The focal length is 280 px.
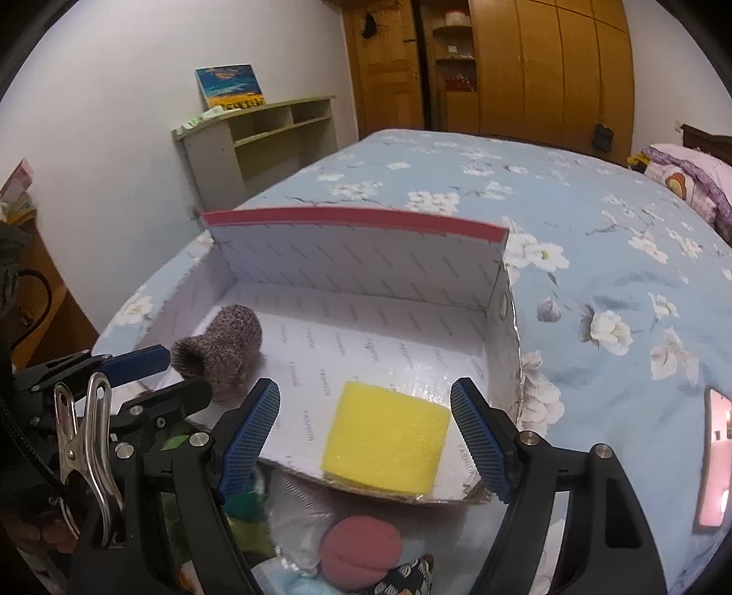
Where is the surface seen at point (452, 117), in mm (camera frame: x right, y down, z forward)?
(853, -1879, 2246)

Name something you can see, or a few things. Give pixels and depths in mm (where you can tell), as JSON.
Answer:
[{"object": "pink ball", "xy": [359, 556]}, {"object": "phone", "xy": [713, 457]}, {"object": "yellow sponge", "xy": [384, 441], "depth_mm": 146}, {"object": "grey-brown rolled sock", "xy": [220, 347], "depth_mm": 168}, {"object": "blue floral bedspread", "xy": [594, 219], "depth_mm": 372}, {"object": "open white cardboard box", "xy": [357, 256], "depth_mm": 229}]

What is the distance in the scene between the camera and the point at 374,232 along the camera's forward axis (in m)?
0.203

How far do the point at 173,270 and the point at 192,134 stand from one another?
3.991 feet

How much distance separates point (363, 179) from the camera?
0.539 m

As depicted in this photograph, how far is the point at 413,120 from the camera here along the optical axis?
2567 mm

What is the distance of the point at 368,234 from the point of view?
20.6cm

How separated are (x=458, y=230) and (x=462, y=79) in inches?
120.18

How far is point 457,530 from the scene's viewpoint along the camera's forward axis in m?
0.119

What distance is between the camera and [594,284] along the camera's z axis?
0.777ft

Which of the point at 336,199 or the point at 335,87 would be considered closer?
the point at 336,199

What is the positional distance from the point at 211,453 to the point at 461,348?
0.184m

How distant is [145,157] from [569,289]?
1.644m

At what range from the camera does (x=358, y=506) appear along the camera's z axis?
0.132m

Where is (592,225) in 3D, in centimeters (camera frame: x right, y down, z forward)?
(39.1, -14.1, 35.6)

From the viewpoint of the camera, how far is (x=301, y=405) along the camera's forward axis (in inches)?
7.48

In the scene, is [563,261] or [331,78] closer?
[563,261]

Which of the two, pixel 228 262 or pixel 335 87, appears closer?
pixel 228 262
